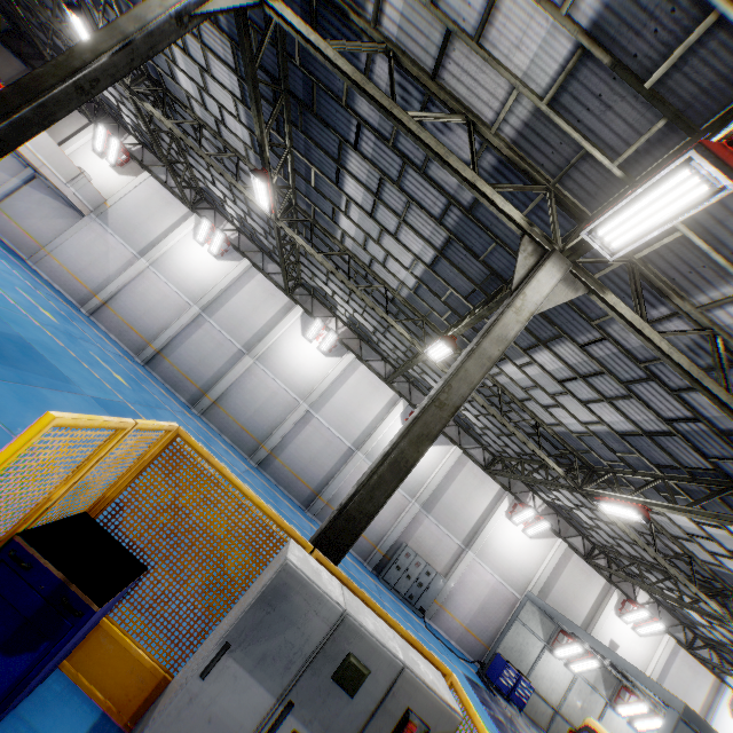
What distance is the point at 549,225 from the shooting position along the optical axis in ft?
23.8

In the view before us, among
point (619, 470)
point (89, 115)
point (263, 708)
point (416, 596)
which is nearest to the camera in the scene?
point (263, 708)

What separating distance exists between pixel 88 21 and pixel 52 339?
396 inches

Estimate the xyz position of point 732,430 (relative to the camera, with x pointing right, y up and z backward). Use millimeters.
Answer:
(8027, -1394, -8039)

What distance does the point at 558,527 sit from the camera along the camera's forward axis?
2102 cm

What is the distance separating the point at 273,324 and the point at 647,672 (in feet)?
92.5

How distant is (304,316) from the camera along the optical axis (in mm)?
21062

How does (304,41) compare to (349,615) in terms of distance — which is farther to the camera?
(304,41)

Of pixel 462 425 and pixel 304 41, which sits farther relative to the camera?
pixel 462 425

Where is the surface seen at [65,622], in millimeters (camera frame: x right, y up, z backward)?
(-2121, -1806, -2586)

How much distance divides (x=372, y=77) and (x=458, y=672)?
2010 cm

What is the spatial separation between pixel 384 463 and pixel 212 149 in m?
16.4

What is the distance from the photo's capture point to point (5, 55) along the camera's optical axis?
21.5 meters

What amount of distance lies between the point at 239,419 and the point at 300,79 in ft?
50.4

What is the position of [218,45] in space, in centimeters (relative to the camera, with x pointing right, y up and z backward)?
(-406, 879, -1002)

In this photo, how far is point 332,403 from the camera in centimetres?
2039

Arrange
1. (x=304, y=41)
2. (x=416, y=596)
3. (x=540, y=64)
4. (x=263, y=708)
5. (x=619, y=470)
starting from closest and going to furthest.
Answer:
(x=263, y=708), (x=540, y=64), (x=304, y=41), (x=619, y=470), (x=416, y=596)

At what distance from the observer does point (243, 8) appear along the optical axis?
20.8 ft

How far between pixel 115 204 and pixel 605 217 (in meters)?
24.6

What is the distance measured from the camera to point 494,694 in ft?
52.0

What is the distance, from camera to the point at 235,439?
1931 cm

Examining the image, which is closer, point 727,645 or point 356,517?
point 356,517

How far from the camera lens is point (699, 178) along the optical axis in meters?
3.82
